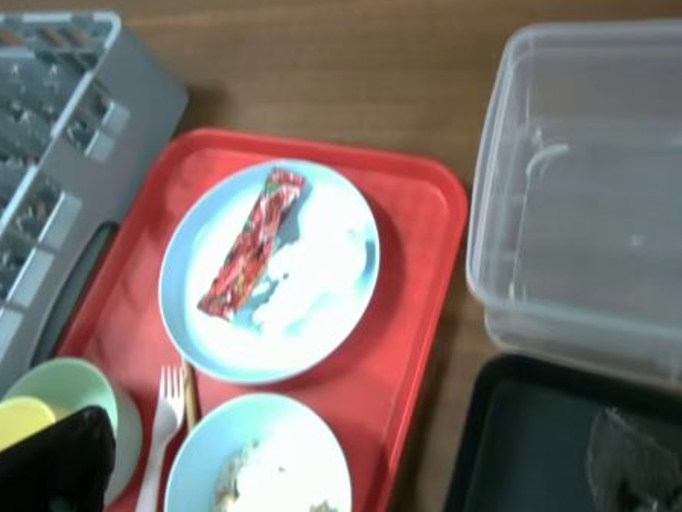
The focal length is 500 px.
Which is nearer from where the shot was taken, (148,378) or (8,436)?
(8,436)

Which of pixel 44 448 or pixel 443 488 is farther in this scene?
pixel 443 488

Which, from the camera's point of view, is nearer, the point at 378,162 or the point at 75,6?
the point at 378,162

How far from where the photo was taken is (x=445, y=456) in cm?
31.7

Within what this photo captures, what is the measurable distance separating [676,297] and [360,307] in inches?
8.15

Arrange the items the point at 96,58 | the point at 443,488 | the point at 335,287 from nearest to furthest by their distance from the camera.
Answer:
the point at 443,488
the point at 335,287
the point at 96,58

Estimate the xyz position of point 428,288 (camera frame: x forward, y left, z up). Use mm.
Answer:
(363, -64, -24)

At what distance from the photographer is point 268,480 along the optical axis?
13.07 inches

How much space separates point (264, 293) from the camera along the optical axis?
37.6 cm

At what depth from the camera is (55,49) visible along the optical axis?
1.656ft

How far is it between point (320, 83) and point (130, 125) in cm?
18.2

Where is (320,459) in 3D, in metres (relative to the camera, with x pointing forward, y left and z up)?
(0.320, 0.013, -0.131)

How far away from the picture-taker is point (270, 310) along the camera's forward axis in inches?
14.88

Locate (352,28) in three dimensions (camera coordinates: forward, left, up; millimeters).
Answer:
(492, -12, 229)

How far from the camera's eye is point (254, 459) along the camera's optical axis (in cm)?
34.0

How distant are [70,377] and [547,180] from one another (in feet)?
1.275

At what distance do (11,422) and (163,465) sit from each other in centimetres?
10.4

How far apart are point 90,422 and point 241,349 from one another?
29.7cm

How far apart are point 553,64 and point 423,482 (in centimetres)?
27.5

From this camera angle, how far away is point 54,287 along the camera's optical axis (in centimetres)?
41.3

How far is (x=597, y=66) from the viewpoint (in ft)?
0.965

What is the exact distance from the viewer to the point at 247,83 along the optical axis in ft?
1.651

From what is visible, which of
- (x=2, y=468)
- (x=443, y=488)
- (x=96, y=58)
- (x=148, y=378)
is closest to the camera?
(x=2, y=468)
